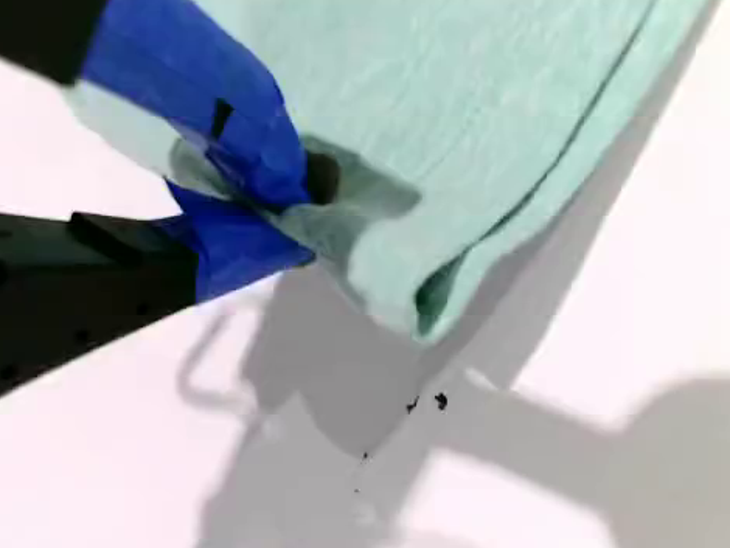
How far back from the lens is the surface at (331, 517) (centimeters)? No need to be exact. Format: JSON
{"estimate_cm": 15}
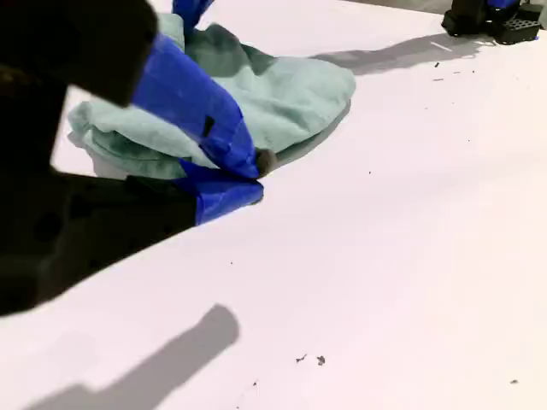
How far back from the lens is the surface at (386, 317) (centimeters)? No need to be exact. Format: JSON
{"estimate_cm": 14}
